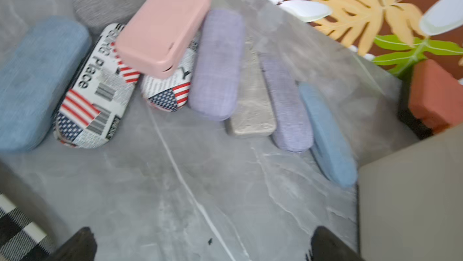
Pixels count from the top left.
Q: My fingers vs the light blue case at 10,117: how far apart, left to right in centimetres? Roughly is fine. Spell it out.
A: left by seventeen centimetres
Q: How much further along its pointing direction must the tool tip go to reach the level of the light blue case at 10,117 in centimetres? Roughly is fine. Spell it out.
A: twelve centimetres
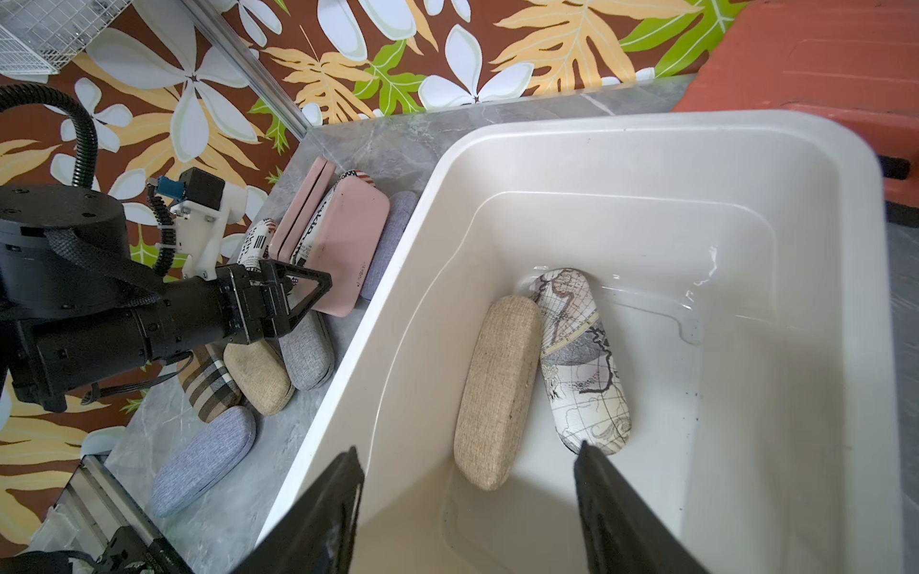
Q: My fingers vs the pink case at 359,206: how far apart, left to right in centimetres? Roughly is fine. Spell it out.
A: left by thirteen centimetres
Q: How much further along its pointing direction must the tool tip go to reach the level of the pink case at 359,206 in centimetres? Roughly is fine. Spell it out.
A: thirty-five centimetres
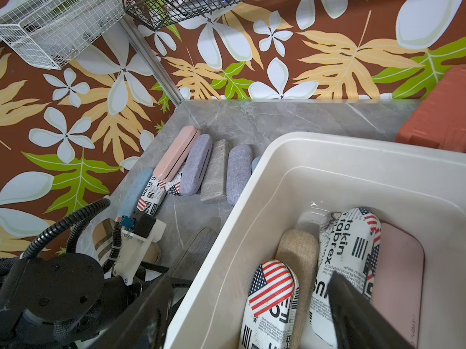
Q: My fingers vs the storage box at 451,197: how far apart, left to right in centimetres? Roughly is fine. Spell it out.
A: right by twenty-one centimetres
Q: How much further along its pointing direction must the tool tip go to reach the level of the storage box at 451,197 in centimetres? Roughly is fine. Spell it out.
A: eleven centimetres
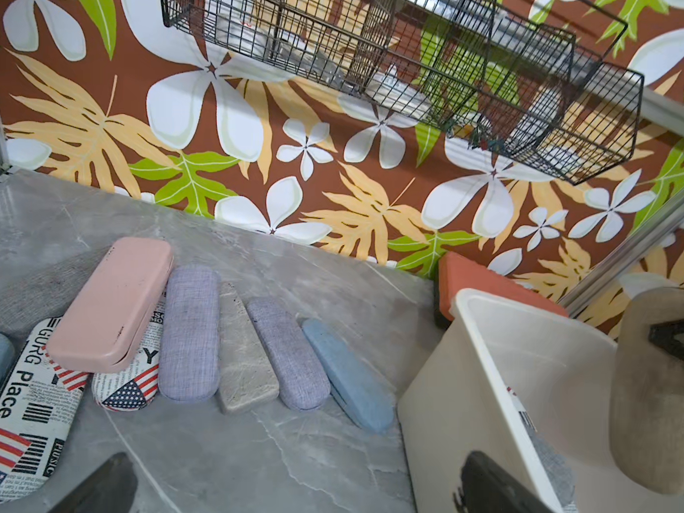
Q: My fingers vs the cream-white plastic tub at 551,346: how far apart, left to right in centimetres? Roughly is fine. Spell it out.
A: right by thirty-one centimetres
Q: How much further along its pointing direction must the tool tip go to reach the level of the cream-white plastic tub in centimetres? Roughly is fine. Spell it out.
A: twenty-six centimetres
